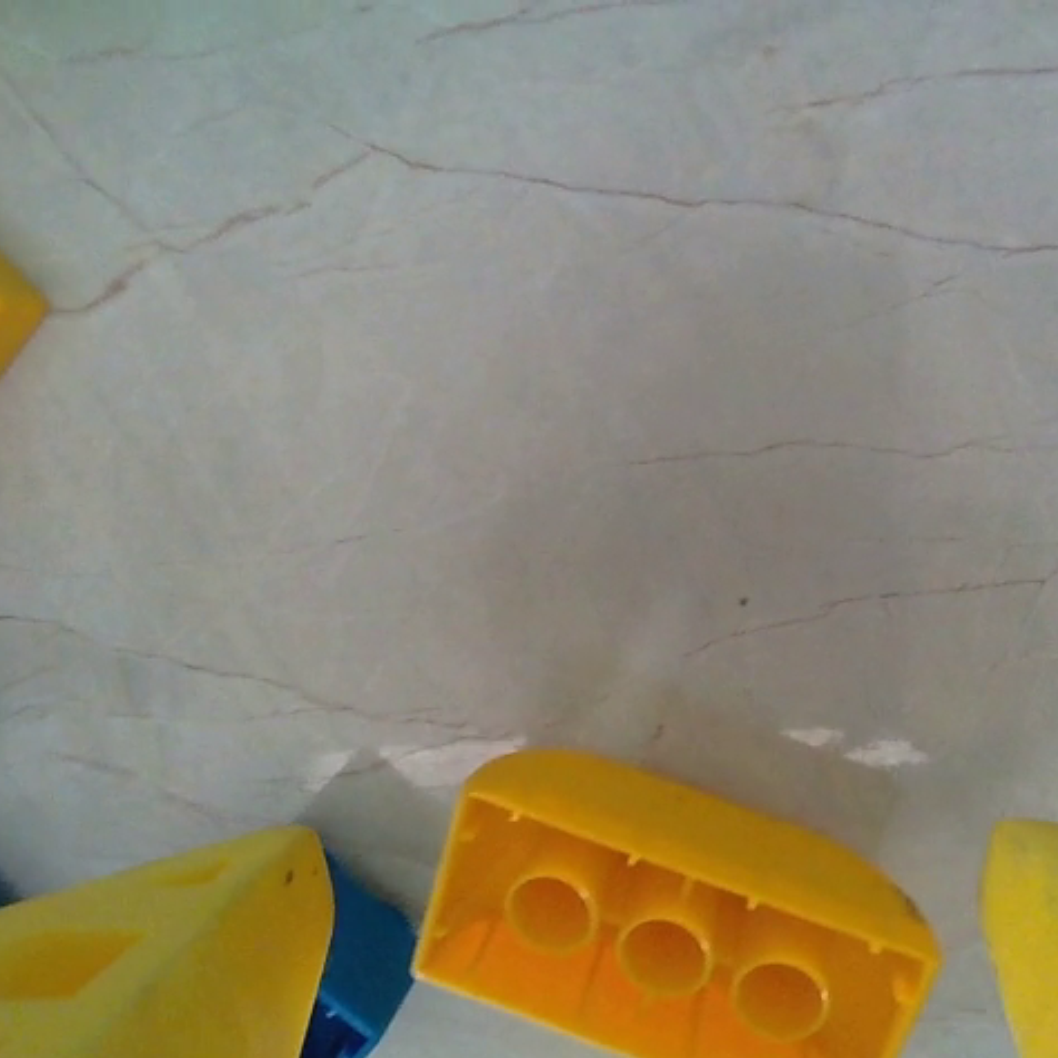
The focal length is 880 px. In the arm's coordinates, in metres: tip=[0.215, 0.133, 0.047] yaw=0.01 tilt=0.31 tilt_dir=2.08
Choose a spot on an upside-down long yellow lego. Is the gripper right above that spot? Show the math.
Upside-down long yellow lego: at (670, 918)
Going straight down, the gripper lands at: (688, 727)
Error right in the image ~ 0.001 m
Error up in the image ~ -0.018 m
Image right, in the arm's axes = (cos(yaw), sin(yaw)) = (cos(0.01), sin(0.01)) = (1.000, 0.010)
Image up, in the arm's axes = (-sin(yaw), cos(yaw)) = (-0.010, 1.000)
Move = error right * image right + error up * image up = 0.001 * (1.000, 0.010) + (-0.018) * (-0.010, 1.000) = (0.001, -0.018) m
Goal = tip + move = (0.215, 0.133) + (0.001, -0.018) = (0.216, 0.115) m
Length of the move = sqrt(0.001**2 + (-0.018)**2) = 0.018 m
Lined up (within 0.02 m)? 0.018 < 0.02, so yes
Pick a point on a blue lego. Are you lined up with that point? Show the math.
Blue lego: at (358, 983)
Going straight down, the gripper lands at: (688, 727)
Error right in the image ~ -0.047 m
Error up in the image ~ -0.038 m
Image right, in the arm's axes = (cos(yaw), sin(yaw)) = (cos(0.01), sin(0.01)) = (1.000, 0.010)
Image up, in the arm's axes = (-sin(yaw), cos(yaw)) = (-0.010, 1.000)
Move = error right * image right + error up * image up = -0.047 * (1.000, 0.010) + (-0.038) * (-0.010, 1.000) = (-0.047, -0.038) m
Goal = tip + move = (0.215, 0.133) + (-0.047, -0.038) = (0.168, 0.095) m
Length of the move = sqrt((-0.047)**2 + (-0.038)**2) = 0.060 m
Lined up (within 0.02 m)? 0.060 >= 0.02, so no
